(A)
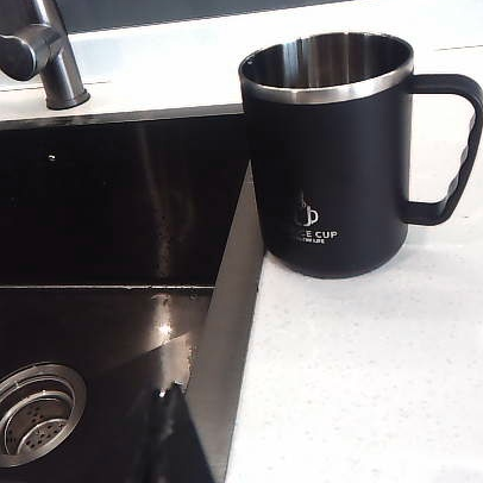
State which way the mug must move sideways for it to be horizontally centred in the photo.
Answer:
left
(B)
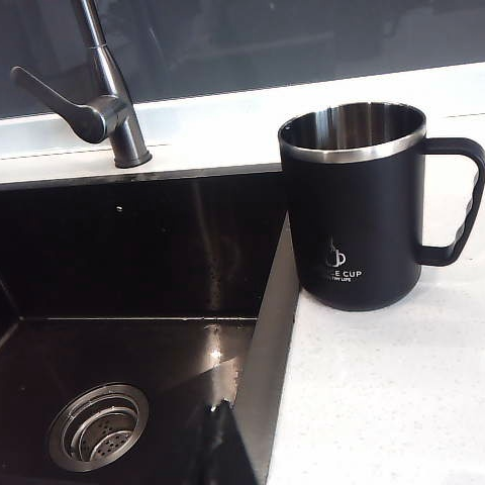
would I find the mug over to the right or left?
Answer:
right
